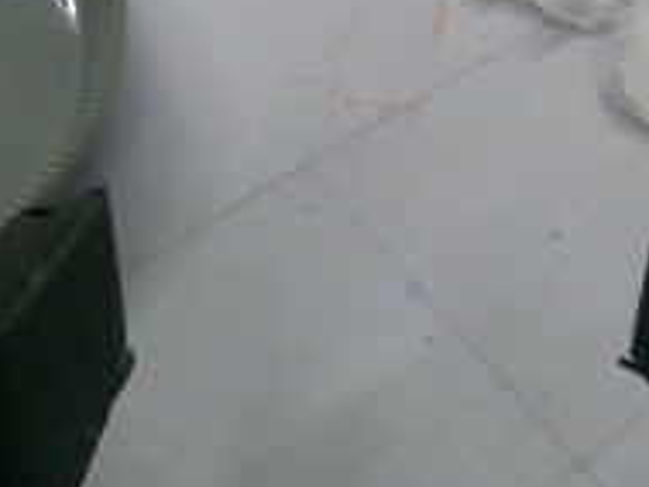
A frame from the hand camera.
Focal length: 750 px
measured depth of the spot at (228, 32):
0.211 metres
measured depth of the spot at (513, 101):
0.195 metres
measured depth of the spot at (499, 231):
0.173 metres
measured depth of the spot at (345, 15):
0.214 metres
